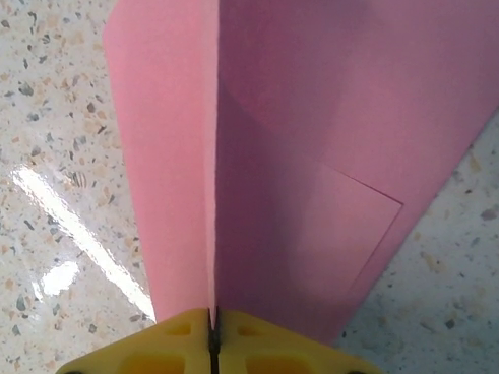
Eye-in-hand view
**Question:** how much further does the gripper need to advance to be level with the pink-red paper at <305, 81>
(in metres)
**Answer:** 0.031 m.

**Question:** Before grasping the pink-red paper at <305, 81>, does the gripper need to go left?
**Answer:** No.

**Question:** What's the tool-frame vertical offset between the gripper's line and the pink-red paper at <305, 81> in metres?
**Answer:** 0.051 m up.

